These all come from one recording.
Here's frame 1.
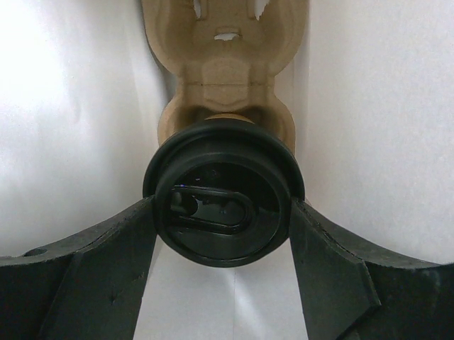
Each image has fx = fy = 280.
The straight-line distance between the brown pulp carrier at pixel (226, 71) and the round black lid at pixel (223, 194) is 8cm.
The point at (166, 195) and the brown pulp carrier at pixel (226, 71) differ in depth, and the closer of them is the point at (166, 195).
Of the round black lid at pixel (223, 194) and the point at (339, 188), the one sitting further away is the point at (339, 188).
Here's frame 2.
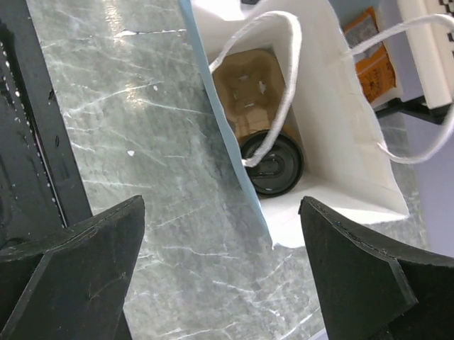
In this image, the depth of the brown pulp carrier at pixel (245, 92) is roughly 47cm.
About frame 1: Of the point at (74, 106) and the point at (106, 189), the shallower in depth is the point at (74, 106).
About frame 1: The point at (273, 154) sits 14cm from the camera.
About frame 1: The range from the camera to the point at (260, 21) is 17cm.
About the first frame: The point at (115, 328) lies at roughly 10cm from the camera.
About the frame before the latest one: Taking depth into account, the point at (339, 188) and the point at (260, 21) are 15cm apart.
